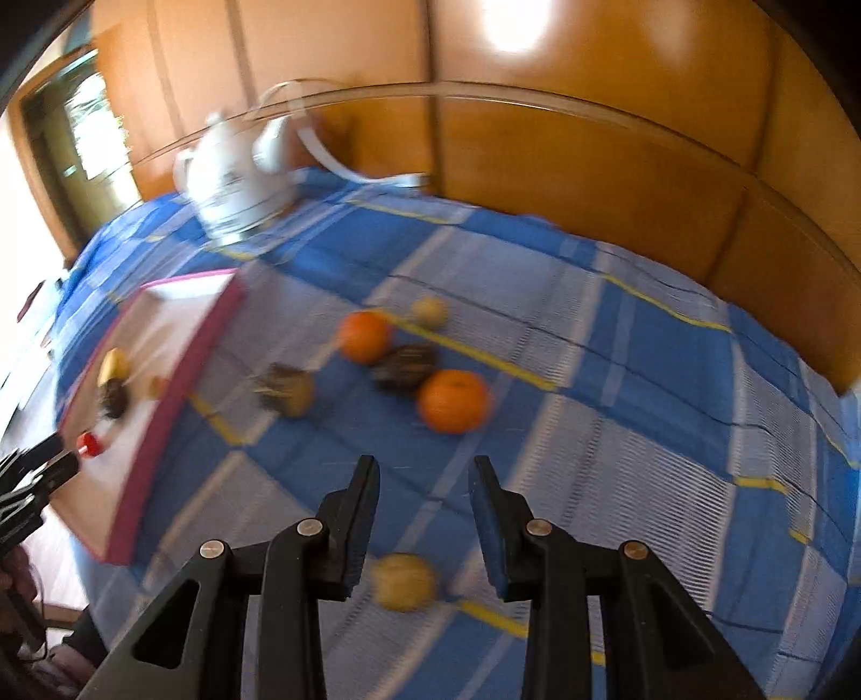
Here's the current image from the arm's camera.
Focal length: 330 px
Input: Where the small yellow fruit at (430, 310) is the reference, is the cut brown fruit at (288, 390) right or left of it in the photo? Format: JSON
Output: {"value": "left"}
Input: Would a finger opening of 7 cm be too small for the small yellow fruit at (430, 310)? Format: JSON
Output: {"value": false}
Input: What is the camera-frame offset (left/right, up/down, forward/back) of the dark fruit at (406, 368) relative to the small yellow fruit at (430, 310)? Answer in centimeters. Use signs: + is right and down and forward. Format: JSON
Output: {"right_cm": -1.6, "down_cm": 4.6, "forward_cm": -4.6}
